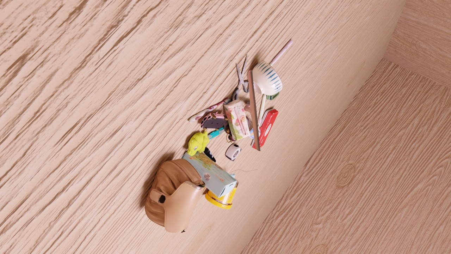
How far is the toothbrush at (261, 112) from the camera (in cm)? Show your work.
Edge pixels: (264, 94), (259, 126)
Physical size across the view ≈ 13.4 cm
Size in pixels = √((264 - 259)² + (126 - 94)²) = 32 px
Focal length ≈ 320 px
Depth = focal length · physical size / size in pixels = 320 · 13.4 / 32 = 134.0 cm
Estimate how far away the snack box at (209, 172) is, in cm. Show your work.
Edge pixels: (184, 153), (230, 191)
Physical size across the view ≈ 18.7 cm
Size in pixels = √((230 - 184)² + (191 - 153)²) = 60 px
Depth = focal length · physical size / size in pixels = 320 · 18.7 / 60 = 99.7 cm
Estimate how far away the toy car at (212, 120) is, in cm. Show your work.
Edge pixels: (200, 121), (227, 121)
Physical size across the view ≈ 8.3 cm
Size in pixels = 227 - 200 = 27 px
Depth = focal length · physical size / size in pixels = 320 · 8.3 / 27 = 98.4 cm
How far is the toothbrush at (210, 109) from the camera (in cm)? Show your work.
Edge pixels: (188, 121), (228, 98)
Physical size across the view ≈ 14.0 cm
Size in pixels = √((228 - 188)² + (121 - 98)²) = 46 px
Depth = focal length · physical size / size in pixels = 320 · 14.0 / 46 = 97.4 cm
